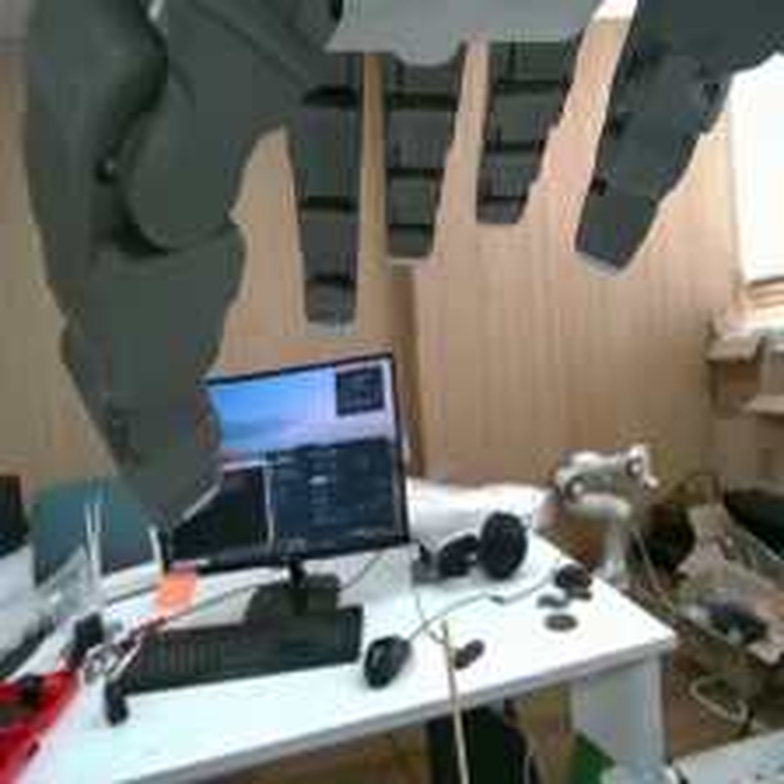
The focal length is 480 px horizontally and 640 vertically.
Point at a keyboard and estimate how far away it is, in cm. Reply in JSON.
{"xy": [250, 649], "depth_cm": 86.3}
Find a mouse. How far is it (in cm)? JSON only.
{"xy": [386, 659], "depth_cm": 75.5}
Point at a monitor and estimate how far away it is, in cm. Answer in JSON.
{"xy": [313, 456], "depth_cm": 103.8}
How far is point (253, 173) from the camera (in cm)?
251.3
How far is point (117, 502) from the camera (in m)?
2.049
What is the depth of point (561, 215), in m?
2.734
